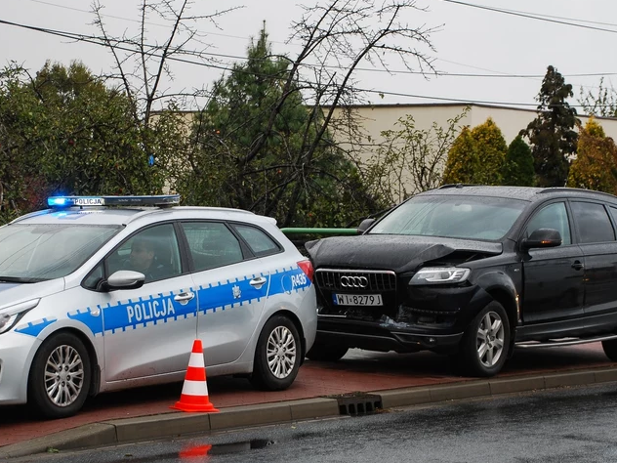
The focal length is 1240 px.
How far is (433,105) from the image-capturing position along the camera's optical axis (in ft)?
165

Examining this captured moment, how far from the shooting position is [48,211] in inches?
436

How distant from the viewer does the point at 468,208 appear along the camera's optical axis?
1369cm

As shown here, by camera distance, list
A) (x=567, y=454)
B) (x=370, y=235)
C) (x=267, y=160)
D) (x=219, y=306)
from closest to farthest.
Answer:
(x=567, y=454) → (x=219, y=306) → (x=370, y=235) → (x=267, y=160)

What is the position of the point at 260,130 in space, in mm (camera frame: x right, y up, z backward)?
(-707, 1477, -18115)

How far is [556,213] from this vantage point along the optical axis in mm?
13895

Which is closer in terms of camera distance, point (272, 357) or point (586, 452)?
point (586, 452)

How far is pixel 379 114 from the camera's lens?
5237 centimetres

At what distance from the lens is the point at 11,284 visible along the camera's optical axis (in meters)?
9.37

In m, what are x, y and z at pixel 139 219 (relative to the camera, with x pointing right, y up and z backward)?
(-1.44, 0.10, -10.46)

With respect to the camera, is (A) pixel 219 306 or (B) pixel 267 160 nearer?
(A) pixel 219 306

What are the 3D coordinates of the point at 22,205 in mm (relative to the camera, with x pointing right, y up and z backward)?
(-3684, 335, -15852)

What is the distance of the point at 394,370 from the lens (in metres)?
13.1

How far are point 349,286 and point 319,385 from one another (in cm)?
125

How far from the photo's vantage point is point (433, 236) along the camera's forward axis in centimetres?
1316

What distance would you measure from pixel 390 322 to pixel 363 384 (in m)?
0.71

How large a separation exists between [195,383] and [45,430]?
142cm

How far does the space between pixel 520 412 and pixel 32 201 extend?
7.53m

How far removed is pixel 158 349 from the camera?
10.1 m

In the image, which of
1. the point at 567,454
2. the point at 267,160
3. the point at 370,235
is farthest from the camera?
the point at 267,160

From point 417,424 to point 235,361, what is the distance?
172cm

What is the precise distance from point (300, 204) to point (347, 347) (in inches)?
219

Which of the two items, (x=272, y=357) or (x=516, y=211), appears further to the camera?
(x=516, y=211)
